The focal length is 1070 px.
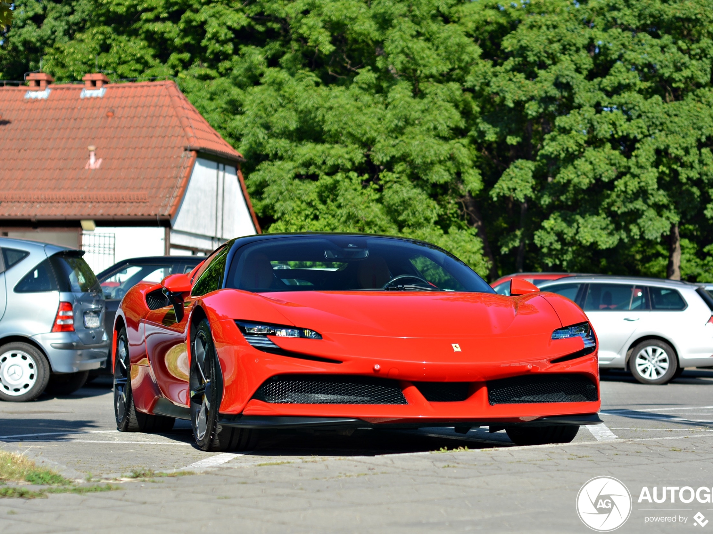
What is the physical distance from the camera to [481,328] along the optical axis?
6.09 meters

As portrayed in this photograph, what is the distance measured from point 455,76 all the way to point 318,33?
5.27m

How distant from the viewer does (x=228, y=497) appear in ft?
15.3

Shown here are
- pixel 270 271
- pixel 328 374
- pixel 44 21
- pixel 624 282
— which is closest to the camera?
pixel 328 374

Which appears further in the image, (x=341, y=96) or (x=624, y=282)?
(x=341, y=96)

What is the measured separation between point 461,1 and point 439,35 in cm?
471

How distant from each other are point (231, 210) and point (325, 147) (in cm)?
454

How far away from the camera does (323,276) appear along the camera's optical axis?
273 inches

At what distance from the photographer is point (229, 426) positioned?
19.6 feet

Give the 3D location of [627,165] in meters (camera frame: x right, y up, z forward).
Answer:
(8.85, 3.33, 34.86)

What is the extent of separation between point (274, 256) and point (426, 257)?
1060 mm

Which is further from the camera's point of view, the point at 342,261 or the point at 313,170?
the point at 313,170

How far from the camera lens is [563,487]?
16.1 feet

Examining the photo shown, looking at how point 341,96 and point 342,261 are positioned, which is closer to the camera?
point 342,261

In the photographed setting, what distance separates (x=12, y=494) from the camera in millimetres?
4784

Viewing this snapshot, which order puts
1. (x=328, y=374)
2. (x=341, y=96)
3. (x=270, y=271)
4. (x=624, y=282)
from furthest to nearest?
(x=341, y=96), (x=624, y=282), (x=270, y=271), (x=328, y=374)

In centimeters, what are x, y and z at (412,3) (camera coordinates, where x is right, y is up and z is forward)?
(202, 958, 3878)

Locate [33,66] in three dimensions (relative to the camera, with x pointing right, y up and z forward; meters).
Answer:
(-14.21, 8.84, 47.37)

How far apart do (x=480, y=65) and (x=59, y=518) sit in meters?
35.2

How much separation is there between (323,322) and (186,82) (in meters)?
37.9

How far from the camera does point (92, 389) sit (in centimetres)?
1444

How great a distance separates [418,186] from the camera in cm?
3697

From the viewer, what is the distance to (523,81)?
36.1m
